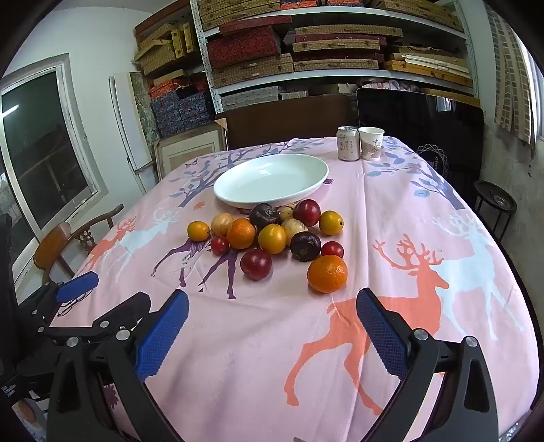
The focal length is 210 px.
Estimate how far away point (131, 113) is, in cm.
112.9
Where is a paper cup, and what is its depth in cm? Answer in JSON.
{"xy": [371, 137], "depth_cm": 45.8}
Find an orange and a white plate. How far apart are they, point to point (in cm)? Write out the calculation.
Orange: at (327, 272), depth ≈ 21.8 cm
White plate: at (284, 178), depth ≈ 48.3 cm
Offset in the image plane ≈ 17.2 cm
Depth offset = 48.3 - 21.8 = 26.5 cm
Distance = √(offset in the image plane² + depth offset²) = √(17.2² + 26.5²) = 31.6 cm
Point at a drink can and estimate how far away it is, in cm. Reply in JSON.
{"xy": [346, 135], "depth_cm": 48.6}
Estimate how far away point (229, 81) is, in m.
1.086
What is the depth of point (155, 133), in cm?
142.8
